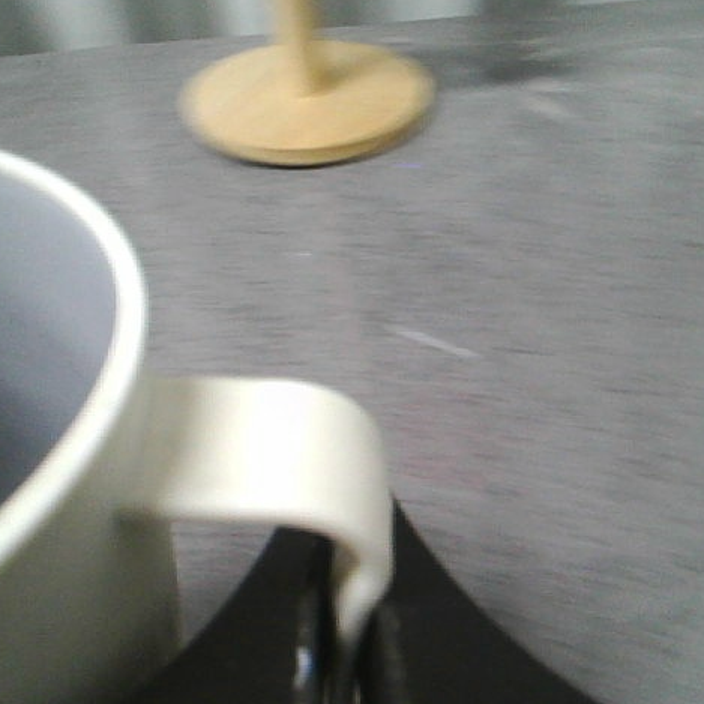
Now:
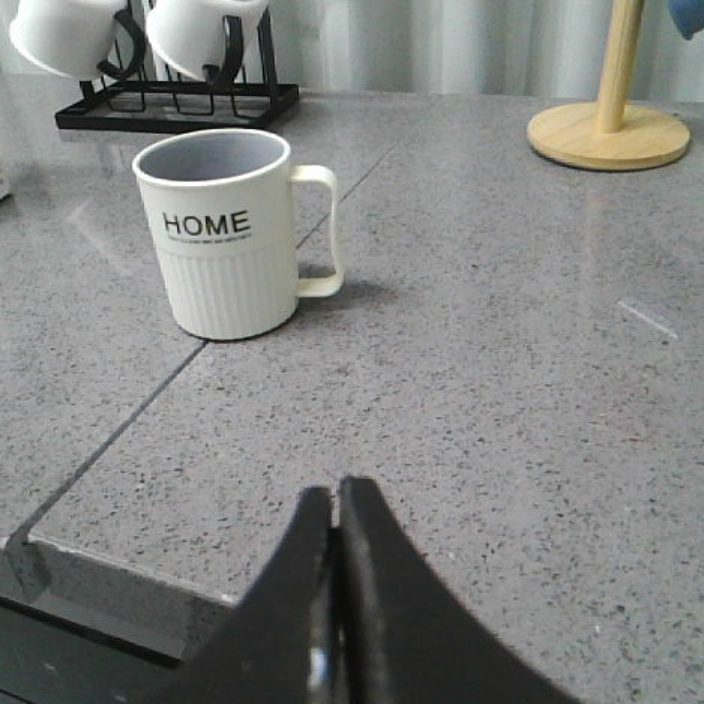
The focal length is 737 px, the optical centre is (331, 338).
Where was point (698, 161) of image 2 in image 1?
[448, 125]
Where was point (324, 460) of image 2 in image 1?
out of view
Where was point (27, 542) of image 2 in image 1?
out of view
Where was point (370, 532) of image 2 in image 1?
on the gripper
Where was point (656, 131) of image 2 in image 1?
[379, 82]
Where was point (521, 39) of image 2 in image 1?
out of view
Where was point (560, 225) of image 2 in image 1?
[261, 299]
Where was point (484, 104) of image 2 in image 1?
[132, 61]
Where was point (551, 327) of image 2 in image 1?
hidden
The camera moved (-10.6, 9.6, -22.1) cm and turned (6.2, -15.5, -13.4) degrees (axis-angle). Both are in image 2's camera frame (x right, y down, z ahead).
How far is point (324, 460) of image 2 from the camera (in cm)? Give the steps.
Match in image 1: out of view, so can't triangulate
Estimated depth: about 33.3 cm
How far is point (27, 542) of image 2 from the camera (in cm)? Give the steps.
Match in image 1: out of view, so can't triangulate
Estimated depth: about 30.8 cm
